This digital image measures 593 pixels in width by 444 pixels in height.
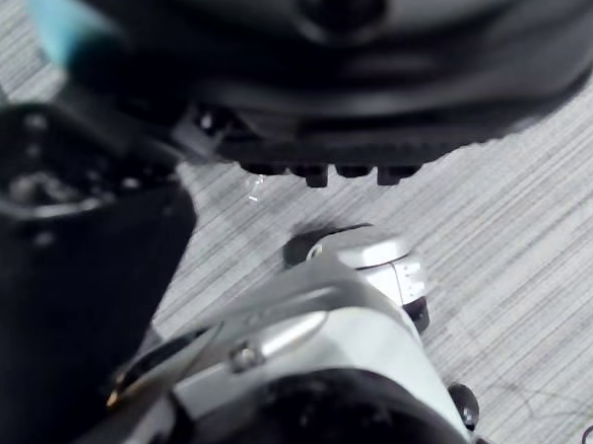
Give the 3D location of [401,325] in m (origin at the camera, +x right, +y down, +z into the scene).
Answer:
(0.056, 0.055, 0.160)

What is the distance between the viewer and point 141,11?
0.265 feet

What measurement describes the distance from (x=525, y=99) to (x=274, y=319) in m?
0.119

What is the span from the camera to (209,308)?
24.69 inches

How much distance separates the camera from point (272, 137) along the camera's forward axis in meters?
0.071

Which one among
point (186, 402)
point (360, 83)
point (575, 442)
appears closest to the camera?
point (360, 83)

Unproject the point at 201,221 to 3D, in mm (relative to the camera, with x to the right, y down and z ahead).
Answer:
(-194, 0, 643)

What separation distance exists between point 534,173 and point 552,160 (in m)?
0.047

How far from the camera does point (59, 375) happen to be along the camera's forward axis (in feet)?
0.230

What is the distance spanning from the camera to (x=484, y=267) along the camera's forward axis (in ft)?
1.960

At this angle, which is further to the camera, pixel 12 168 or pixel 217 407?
pixel 217 407

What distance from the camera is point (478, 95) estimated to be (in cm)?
6.6

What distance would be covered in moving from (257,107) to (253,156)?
14mm

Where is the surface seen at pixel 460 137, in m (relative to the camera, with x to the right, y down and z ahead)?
(0.040, -0.021, 0.074)

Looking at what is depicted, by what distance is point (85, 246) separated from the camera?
6.9cm

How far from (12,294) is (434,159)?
10.0 cm

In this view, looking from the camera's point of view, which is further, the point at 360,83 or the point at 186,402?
the point at 186,402

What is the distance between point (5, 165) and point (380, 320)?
0.470 ft

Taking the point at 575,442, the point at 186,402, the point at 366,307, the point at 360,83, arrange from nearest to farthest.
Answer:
the point at 360,83 → the point at 186,402 → the point at 366,307 → the point at 575,442

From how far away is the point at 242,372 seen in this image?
0.114 metres

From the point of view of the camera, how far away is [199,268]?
2.083 feet

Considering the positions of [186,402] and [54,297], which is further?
[186,402]

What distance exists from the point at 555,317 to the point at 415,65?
0.752 metres
